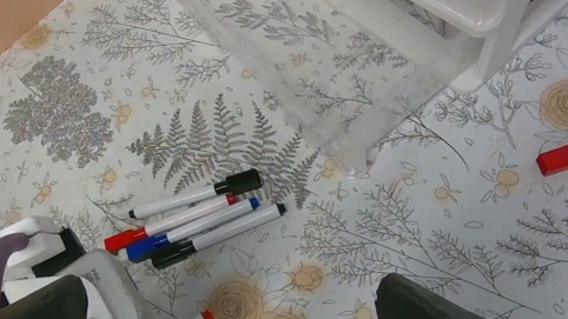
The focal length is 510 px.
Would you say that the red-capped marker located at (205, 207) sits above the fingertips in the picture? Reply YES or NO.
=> YES
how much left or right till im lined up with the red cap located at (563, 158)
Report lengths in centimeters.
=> right 20.8 cm
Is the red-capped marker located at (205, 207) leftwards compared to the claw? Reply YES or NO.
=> YES
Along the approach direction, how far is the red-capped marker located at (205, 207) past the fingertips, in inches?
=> about 6.7 in
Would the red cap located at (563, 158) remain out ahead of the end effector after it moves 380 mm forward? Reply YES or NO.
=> NO
